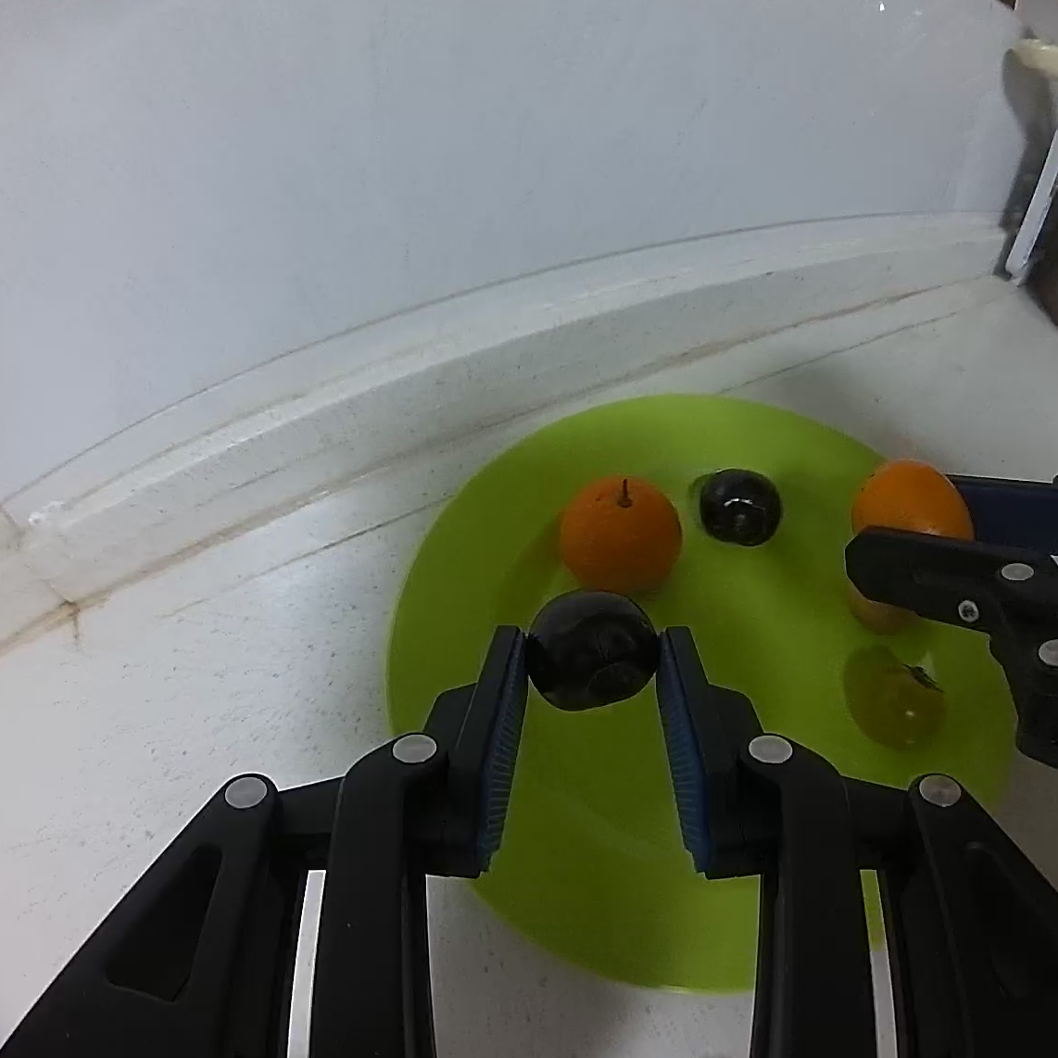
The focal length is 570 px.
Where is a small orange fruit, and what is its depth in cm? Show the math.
Location: (621, 527)
Edges: (560, 531), (681, 538)
Apparent span = √((681 − 560)² + (538 − 531)²) = 121 px
Physical span ≈ 3.9 cm
Depth = focal length × physical span / apparent span = 570 × 3.9 / 121 = 18.4 cm
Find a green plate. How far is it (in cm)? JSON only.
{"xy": [595, 875], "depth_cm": 13.0}
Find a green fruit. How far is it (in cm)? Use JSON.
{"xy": [893, 699], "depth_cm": 14.9}
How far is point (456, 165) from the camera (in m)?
0.170
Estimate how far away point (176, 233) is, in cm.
13.2
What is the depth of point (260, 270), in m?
0.160
